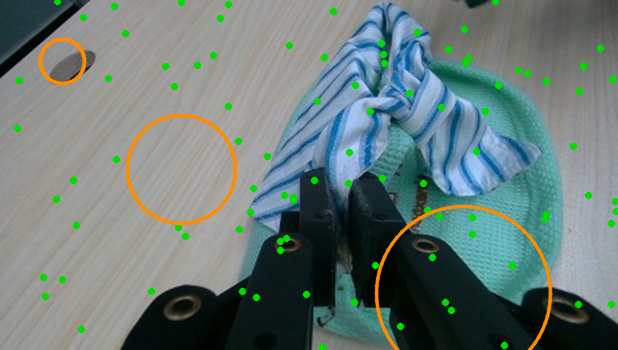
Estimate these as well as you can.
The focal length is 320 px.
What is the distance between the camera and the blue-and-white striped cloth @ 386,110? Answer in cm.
10.1

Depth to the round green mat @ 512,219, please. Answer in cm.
15.8

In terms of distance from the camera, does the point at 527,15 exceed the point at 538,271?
yep

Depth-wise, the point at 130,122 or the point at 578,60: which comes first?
point at 578,60

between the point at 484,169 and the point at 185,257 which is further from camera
point at 185,257

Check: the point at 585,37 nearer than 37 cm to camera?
yep

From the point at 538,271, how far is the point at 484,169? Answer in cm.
5.5

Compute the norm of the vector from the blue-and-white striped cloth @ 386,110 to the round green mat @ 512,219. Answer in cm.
10.6

